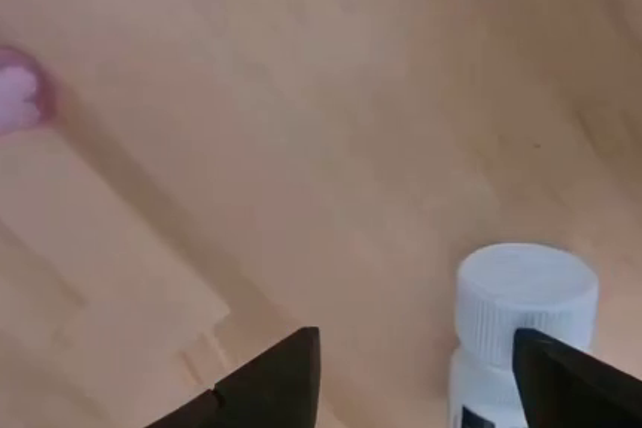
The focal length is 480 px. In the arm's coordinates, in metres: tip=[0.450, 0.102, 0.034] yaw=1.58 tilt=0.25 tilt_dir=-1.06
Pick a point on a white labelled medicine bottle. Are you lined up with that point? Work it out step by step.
White labelled medicine bottle: at (508, 382)
Going straight down, the gripper lands at: (440, 269)
Offset right in the picture ≈ 0.021 m
Offset up in the picture ≈ -0.011 m
Picture right, in the arm's axes = (cos(yaw), sin(yaw)) = (cos(1.58), sin(1.58)) = (-0.009, 1.000)
Picture up, in the arm's axes = (-sin(yaw), cos(yaw)) = (-1.000, -0.009)
Move = offset right × picture right + offset up × picture up = 0.021 × (-0.009, 1.000) + (-0.011) × (-1.000, -0.009) = (0.011, 0.021) m
Goal = tip + move = (0.450, 0.102) + (0.011, 0.021) = (0.461, 0.123) m
Distance to move = √(0.011² + 0.021²) = 0.024 m
Lined up (within 0.02 m)? 0.024 ≥ 0.02, so no
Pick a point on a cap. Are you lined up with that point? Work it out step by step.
Cap: at (523, 297)
Going straight down, the gripper lands at: (440, 269)
Offset right in the picture ≈ 0.021 m
Offset up in the picture ≈ 0.010 m, ignoring height (the point only appears below the landing spot because of the viewpoint)
Picture right, in the arm's axes = (cos(yaw), sin(yaw)) = (cos(1.58), sin(1.58)) = (-0.009, 1.000)
Picture up, in the arm's axes = (-sin(yaw), cos(yaw)) = (-1.000, -0.009)
Move = offset right × picture right + offset up × picture up = 0.021 × (-0.009, 1.000) + 0.010 × (-1.000, -0.009) = (-0.010, 0.021) m
Goal = tip + move = (0.450, 0.102) + (-0.010, 0.021) = (0.440, 0.123) m
Distance to move = √((-0.010)² + 0.021²) = 0.023 m
Lined up (within 0.02 m)? 0.023 ≥ 0.02, so no
